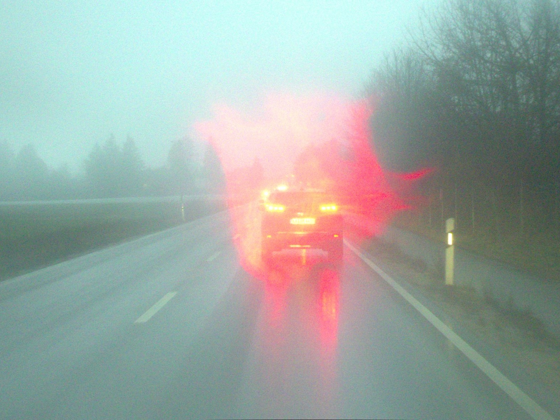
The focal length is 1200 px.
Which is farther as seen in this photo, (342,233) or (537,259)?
(537,259)

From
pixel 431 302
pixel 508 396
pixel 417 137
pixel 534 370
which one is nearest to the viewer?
pixel 508 396

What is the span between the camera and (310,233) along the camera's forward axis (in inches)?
961

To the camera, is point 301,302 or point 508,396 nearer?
point 508,396

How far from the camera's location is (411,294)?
17.6m

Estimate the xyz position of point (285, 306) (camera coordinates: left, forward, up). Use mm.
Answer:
(-120, 24485, -1956)

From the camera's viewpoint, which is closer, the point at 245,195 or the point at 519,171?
the point at 245,195

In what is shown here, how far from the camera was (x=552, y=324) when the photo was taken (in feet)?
47.7

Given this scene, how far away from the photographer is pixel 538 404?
28.3 ft

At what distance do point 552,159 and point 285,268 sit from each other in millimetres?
19859

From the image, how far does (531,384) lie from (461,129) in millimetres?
42700

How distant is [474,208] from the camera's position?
62.5ft

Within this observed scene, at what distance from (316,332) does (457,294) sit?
236 inches

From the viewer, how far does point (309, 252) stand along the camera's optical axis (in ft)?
80.4

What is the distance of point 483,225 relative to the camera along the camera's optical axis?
62.7 ft

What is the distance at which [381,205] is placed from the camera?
24653 millimetres

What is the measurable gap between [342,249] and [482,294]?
6.22 meters

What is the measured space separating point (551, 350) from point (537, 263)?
15.3 metres

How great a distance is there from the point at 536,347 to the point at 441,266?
6644mm

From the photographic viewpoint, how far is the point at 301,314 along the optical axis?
24491 millimetres

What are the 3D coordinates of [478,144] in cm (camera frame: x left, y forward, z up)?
(-840, 5052, 274)

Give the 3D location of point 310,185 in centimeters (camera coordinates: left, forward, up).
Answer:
(-63, 2445, 50)

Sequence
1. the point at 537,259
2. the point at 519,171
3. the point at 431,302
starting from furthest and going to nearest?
1. the point at 519,171
2. the point at 537,259
3. the point at 431,302
